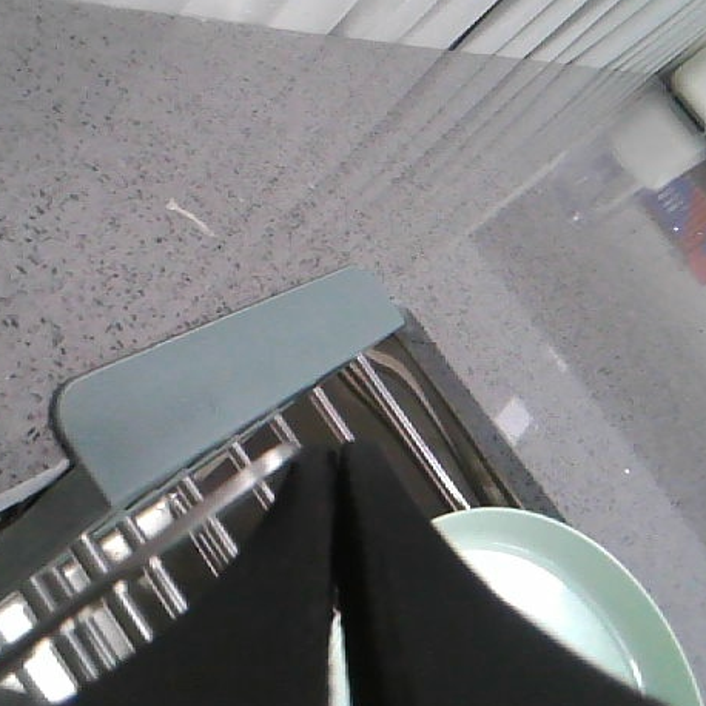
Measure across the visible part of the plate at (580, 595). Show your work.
True size ≈ 12.5 cm
Endpoints: (468, 511), (694, 680)
Size in the image = √((694 − 468)² + (680 − 511)²) = 282 px
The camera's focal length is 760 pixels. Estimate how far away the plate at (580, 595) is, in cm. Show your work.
Depth = focal length × true size ÷ size in the image = 760 × 12.5 ÷ 282 = 33.7 cm
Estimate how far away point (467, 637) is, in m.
0.068
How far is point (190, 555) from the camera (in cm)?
31.3
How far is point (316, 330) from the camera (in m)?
0.307
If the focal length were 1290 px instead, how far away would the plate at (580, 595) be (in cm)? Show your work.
Depth = focal length × true size ÷ size in the image = 1290 × 12.5 ÷ 282 = 57.2 cm
